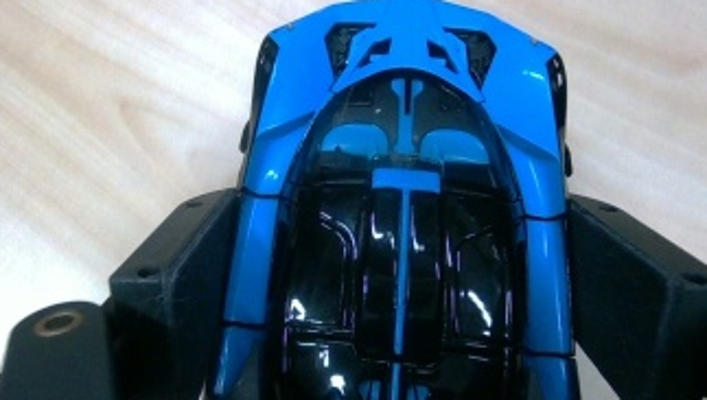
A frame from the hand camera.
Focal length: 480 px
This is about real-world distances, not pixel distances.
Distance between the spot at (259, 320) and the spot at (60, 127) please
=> Approx. 11.3 cm
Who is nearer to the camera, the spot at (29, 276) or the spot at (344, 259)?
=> The spot at (344, 259)
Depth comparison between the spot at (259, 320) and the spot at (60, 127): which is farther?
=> The spot at (60, 127)
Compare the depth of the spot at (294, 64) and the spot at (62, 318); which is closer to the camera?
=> The spot at (62, 318)
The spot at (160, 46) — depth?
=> Approx. 16.1 cm
